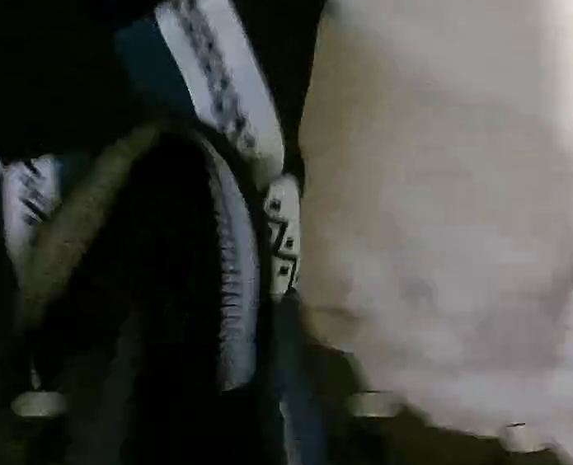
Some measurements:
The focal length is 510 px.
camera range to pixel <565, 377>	17.2 centimetres
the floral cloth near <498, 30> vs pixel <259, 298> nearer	pixel <259, 298>
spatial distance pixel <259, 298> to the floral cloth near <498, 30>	12.4 centimetres
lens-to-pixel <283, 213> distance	14.3 centimetres
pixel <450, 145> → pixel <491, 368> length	8.2 centimetres
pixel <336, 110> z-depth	16.8 centimetres
